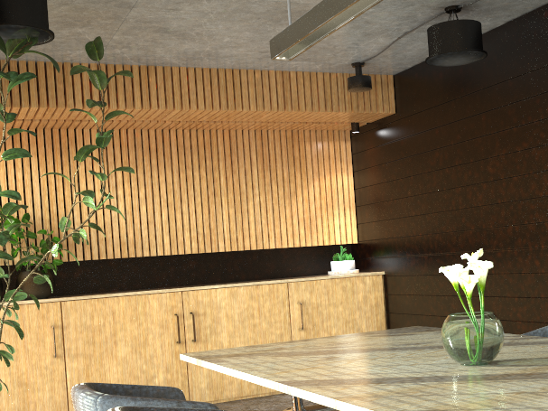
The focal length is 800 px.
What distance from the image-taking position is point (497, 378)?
326cm

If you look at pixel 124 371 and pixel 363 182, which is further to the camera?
pixel 363 182

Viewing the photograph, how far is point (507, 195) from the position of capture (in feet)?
23.9

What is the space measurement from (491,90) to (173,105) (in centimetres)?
312

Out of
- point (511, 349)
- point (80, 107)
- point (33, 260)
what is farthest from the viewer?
point (33, 260)

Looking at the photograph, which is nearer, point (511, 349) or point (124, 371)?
point (511, 349)

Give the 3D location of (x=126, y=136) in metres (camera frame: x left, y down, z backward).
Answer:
(1.67, -0.77, -9.29)

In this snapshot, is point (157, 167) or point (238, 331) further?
point (157, 167)

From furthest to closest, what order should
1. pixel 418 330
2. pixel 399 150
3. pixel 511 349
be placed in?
pixel 399 150 → pixel 418 330 → pixel 511 349

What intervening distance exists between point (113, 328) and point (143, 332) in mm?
320

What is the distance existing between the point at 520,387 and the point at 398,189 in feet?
20.2

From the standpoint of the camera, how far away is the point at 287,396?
8673 millimetres

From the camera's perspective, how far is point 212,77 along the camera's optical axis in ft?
27.3

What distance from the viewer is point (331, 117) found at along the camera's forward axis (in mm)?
9142

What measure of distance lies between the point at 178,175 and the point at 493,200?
364cm

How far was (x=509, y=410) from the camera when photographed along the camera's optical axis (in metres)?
2.60

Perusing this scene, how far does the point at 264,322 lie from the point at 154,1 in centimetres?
395

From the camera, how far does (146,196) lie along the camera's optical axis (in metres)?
9.12

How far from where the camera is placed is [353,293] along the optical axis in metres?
9.28

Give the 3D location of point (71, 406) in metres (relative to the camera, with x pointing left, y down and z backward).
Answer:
(2.02, 2.00, -8.01)

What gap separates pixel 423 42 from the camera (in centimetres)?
781

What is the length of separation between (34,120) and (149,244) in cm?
182

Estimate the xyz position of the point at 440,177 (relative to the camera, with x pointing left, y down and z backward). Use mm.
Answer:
(-1734, -292, -8308)
